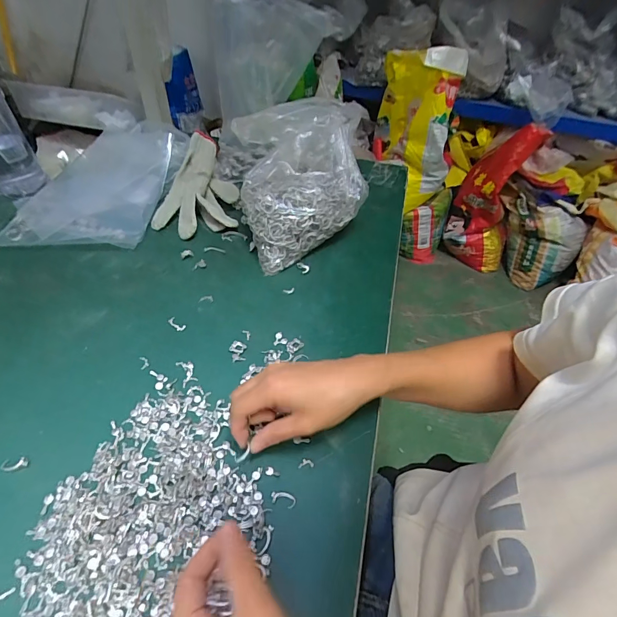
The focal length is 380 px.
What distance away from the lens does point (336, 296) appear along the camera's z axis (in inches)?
18.65

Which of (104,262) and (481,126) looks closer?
(104,262)

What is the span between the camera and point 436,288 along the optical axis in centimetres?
160.6

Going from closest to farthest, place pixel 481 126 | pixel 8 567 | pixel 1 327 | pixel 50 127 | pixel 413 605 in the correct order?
pixel 8 567 < pixel 413 605 < pixel 1 327 < pixel 50 127 < pixel 481 126

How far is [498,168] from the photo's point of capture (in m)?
1.371

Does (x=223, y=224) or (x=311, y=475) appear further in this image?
(x=223, y=224)

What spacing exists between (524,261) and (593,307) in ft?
5.004

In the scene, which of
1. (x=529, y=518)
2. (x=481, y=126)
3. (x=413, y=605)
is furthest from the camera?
(x=481, y=126)

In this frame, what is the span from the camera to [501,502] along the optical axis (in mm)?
233

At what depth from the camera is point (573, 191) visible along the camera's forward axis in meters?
1.504

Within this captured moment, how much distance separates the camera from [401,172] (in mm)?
698

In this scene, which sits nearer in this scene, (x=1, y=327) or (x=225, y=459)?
(x=225, y=459)

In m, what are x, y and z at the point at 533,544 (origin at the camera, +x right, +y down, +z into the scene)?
(0.122, 0.128, 0.206)

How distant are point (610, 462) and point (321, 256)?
1.232 feet

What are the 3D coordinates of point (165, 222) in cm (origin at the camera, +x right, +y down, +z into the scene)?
(-20.7, -12.5, 54.7)

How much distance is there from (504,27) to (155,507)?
1.767 meters

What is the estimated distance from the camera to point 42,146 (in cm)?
65.8

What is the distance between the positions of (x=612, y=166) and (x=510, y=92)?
51.9 cm

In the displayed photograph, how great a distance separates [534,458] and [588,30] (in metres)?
1.786

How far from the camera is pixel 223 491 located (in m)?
0.317

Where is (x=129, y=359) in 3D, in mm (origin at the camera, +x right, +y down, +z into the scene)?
(-190, 54, 401)

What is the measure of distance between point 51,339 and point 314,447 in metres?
0.307

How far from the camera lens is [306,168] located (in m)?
0.547
